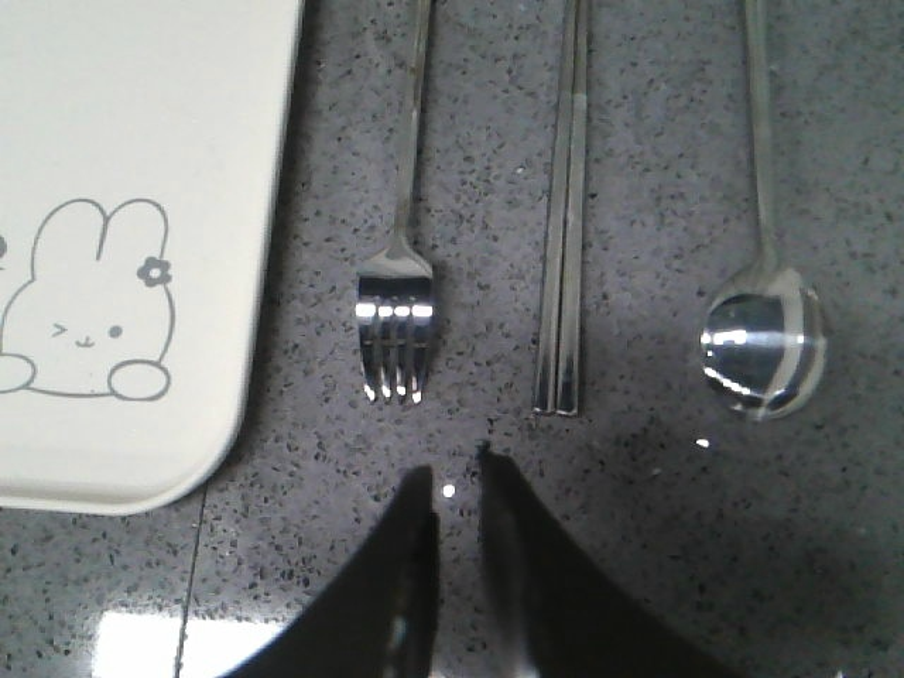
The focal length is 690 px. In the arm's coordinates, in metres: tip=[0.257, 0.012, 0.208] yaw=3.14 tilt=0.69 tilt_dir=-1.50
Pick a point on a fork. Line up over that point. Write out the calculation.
Fork: pixel (393, 310)
Spot straight below the gripper: (485, 533)
Offset right in the image ≈ -0.025 m
Offset up in the image ≈ 0.067 m
Image right, in the arm's axes = (cos(yaw), sin(yaw)) = (cos(3.14), sin(3.14)) = (-1.000, 0.002)
Image up, in the arm's axes = (-sin(yaw), cos(yaw)) = (-0.002, -1.000)
Move = offset right * image right + offset up * image up = -0.025 * (-1.000, 0.002) + 0.067 * (-0.002, -1.000) = (0.025, -0.067) m
Target = tip + move = (0.257, 0.012) + (0.025, -0.067) = (0.282, -0.055) m
Distance to move = sqrt(0.025^2 + (-0.067)^2) = 0.072 m
Lined up already (within 0.02 m)? 0.072 >= 0.02, so no
